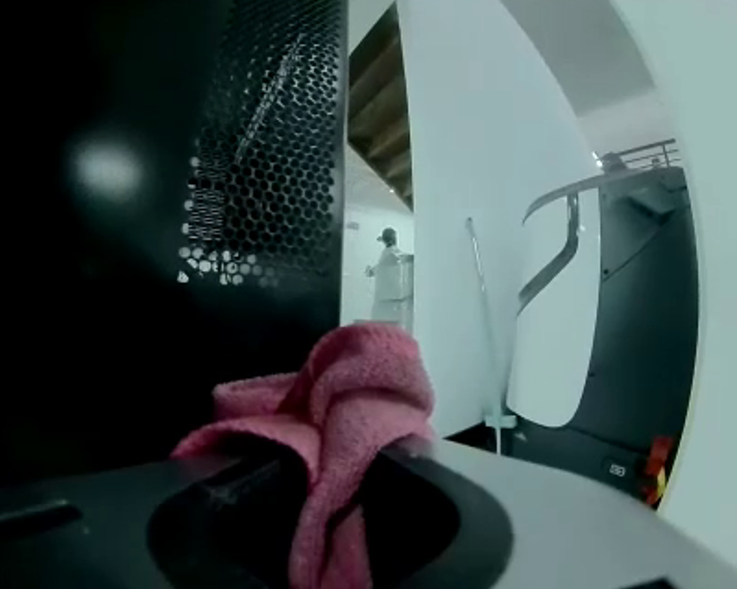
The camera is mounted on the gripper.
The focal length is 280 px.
From the camera, how far is the spot at (390, 270)? 253.5 centimeters or so.
please estimate depth for the spot at (383, 130) Its depth is about 239.7 centimeters.
Depth of the spot at (481, 285) from the viewer? Around 116.9 centimeters.
Where along the depth axis is the spot at (359, 60), counting from the camera? It's 178.3 centimeters away.
Tell me how far into the scene the spot at (490, 390) sits, measured from the camera. Close to 110.6 centimeters.
What is the true 3D distance from the spot at (390, 270) to the spot at (481, 285)? Somewhere around 140.7 centimeters.
